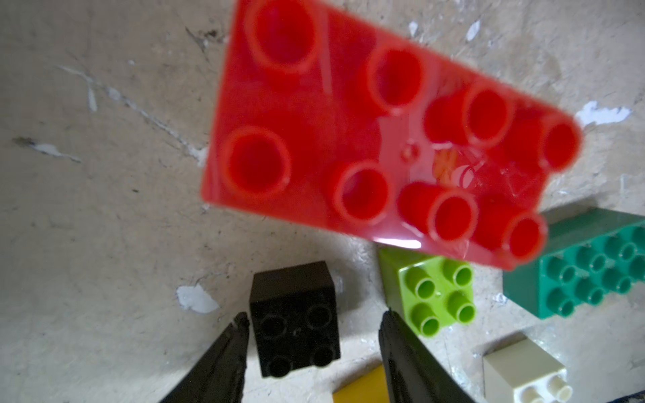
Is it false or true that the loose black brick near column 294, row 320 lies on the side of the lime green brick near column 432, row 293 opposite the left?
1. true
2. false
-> 2
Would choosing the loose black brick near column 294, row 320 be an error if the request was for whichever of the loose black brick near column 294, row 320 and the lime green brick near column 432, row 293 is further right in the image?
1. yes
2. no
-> 1
